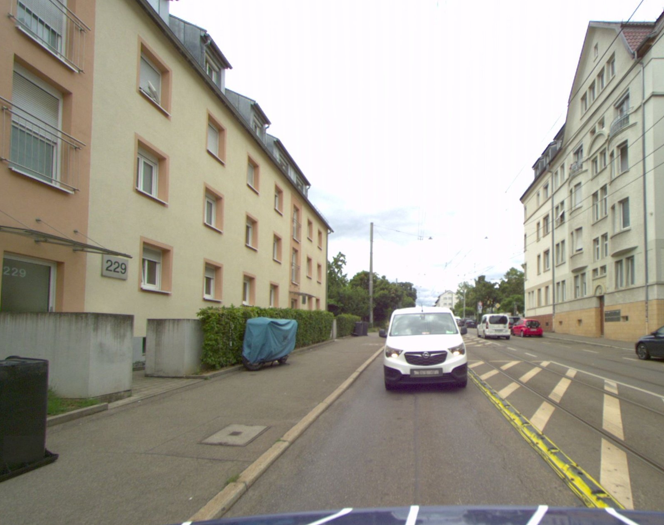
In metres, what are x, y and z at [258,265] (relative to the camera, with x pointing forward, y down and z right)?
(18.83, 0.27, -3.11)

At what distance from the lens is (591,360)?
12.5 metres

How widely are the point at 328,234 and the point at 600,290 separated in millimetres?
20833

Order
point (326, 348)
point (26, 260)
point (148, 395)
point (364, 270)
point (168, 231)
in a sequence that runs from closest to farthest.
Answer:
1. point (148, 395)
2. point (26, 260)
3. point (168, 231)
4. point (326, 348)
5. point (364, 270)

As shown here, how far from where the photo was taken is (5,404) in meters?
3.86

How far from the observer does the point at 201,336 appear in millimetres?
9281

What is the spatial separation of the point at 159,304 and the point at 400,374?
7.77 metres

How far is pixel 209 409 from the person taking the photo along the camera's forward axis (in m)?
6.72

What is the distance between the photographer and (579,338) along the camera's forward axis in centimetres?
2276

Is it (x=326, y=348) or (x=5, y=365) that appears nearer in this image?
(x=5, y=365)

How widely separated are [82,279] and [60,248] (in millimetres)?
2013

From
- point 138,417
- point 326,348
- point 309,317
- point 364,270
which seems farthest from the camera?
point 364,270

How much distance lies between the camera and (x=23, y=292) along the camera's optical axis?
931 centimetres

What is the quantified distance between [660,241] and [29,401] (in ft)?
74.6

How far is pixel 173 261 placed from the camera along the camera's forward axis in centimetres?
1286

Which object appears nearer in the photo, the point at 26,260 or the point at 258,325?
the point at 26,260

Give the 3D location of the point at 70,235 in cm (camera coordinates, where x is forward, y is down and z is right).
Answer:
(962, -45, -530)

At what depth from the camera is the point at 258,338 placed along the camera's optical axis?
32.9 feet

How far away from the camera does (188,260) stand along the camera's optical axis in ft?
44.6

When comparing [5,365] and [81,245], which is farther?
[81,245]

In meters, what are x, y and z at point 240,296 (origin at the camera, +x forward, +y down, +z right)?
(16.94, 1.53, -3.55)

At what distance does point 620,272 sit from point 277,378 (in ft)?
69.0

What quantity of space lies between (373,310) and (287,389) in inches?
1099
